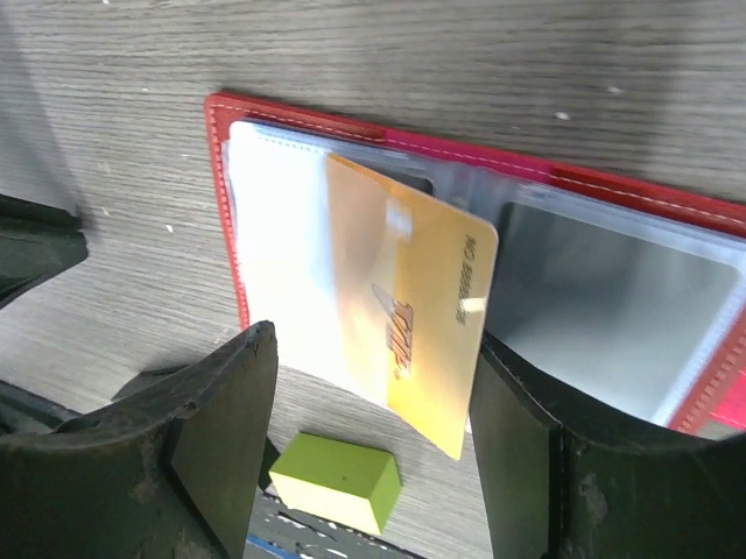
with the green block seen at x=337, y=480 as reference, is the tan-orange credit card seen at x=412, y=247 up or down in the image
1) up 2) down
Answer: 1
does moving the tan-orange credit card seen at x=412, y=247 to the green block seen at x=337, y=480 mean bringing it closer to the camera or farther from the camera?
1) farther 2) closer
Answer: 1
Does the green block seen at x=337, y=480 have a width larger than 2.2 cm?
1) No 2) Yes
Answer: 2
